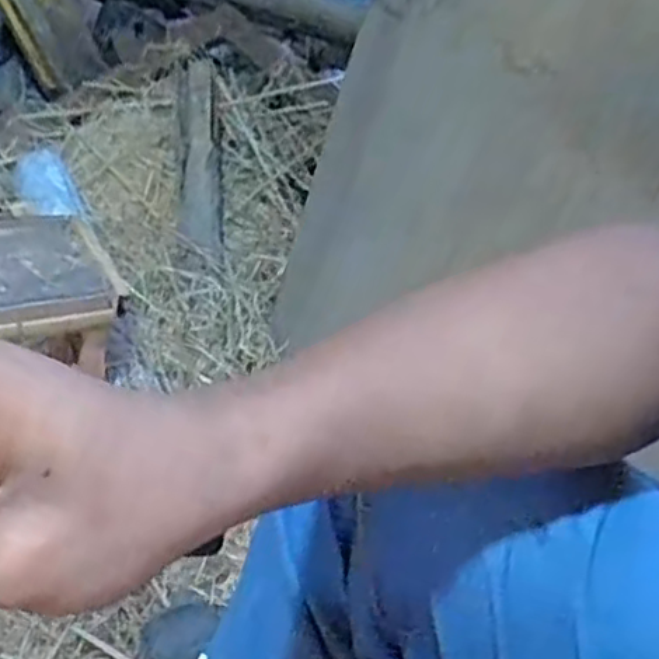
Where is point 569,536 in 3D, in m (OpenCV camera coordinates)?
(0.099, 0.089, 0.379)

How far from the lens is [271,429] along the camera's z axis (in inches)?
9.99

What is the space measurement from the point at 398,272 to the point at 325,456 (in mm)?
986

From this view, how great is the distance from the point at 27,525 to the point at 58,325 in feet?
2.207

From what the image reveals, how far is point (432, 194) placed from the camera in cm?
112.4

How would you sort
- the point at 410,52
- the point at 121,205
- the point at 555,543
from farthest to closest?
the point at 121,205, the point at 410,52, the point at 555,543

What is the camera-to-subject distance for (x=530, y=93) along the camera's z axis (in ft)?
3.161

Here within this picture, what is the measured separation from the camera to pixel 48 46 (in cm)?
139.9

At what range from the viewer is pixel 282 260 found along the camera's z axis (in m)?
1.168

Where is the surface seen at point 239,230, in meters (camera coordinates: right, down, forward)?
(-0.135, -0.138, 1.257)

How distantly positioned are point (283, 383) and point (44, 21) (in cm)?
130.1

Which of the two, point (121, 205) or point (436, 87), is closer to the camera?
point (436, 87)

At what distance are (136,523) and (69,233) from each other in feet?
2.580

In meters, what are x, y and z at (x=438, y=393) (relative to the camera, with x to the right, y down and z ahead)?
(0.035, 0.022, 0.298)

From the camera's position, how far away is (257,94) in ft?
4.734

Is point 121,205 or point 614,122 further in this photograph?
point 121,205

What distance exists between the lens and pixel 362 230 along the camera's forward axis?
3.876 ft

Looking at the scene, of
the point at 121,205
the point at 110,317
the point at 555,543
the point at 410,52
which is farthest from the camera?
the point at 121,205

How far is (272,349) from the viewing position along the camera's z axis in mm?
1002

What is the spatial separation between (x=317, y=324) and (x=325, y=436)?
3.450ft

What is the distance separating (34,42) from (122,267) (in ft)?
1.701

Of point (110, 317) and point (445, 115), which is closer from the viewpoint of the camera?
point (110, 317)

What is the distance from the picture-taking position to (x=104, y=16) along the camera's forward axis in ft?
5.592
